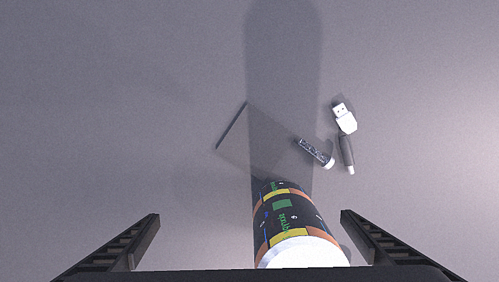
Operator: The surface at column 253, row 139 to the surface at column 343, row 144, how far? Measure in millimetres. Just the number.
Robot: 94
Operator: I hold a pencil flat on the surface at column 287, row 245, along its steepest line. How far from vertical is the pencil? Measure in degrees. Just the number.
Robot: 46
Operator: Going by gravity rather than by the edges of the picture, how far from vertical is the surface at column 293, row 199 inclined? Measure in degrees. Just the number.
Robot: 0
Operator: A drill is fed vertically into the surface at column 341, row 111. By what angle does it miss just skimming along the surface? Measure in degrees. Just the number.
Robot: 90
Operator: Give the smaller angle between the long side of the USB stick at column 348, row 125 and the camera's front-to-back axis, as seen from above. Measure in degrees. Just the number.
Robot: 31
